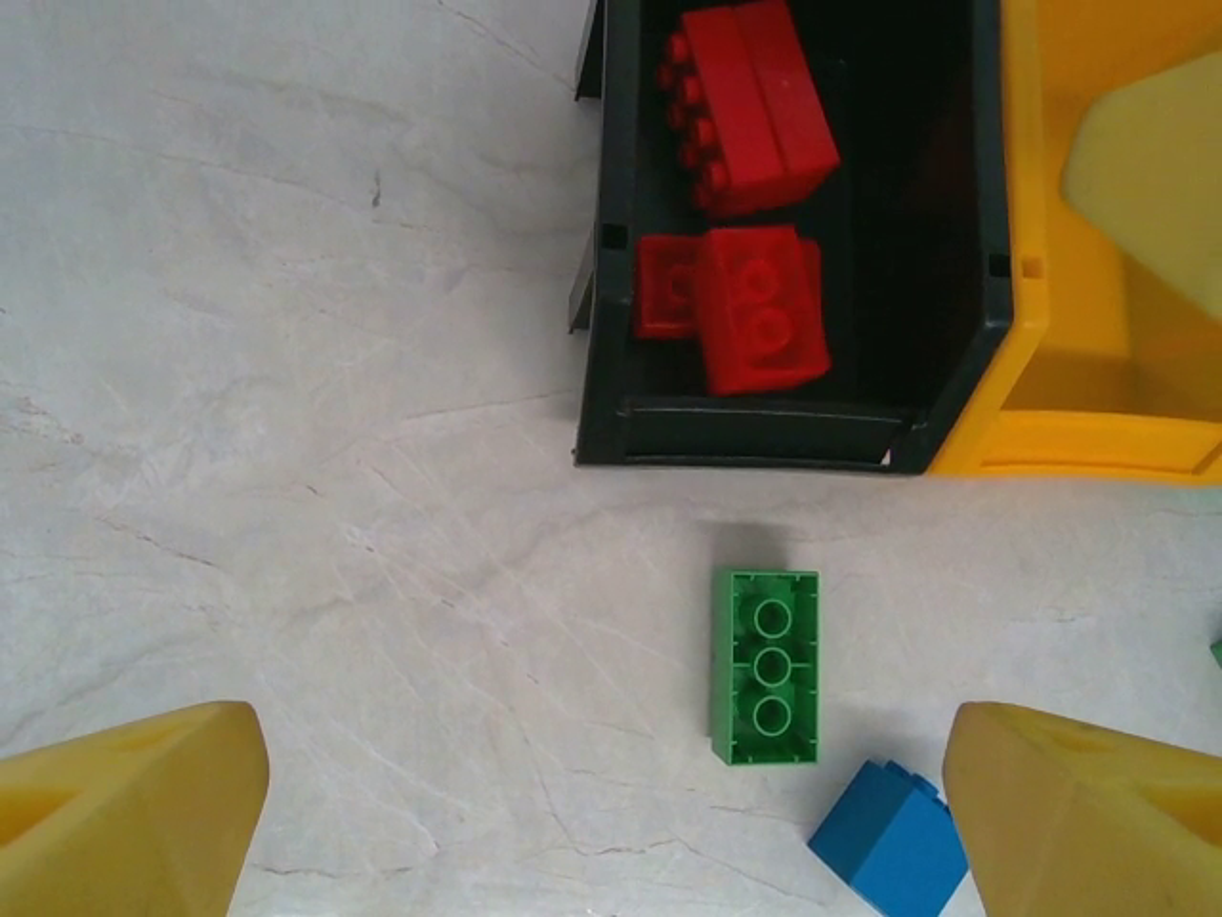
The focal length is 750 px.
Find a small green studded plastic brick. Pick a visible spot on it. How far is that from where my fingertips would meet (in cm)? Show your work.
Where the fingertips would meet: pixel (606, 744), depth: about 9.3 cm
Small green studded plastic brick: pixel (766, 610), depth: about 26.0 cm
Ahead = object depth - fingertip depth = 26.0 - 9.3 = 16.7 cm
Right of the fingertips: about 5.7 cm
Down from the fingertips: about 1.7 cm
Distance = sqrt(ahead^2 + right^2 + down^2) = sqrt(16.7^2 + 5.7^2 + 1.7^2) = 17.7 cm
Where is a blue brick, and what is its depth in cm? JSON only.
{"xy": [888, 839], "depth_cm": 24.1}
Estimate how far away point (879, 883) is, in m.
0.24
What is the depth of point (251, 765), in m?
0.09
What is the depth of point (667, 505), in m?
0.27
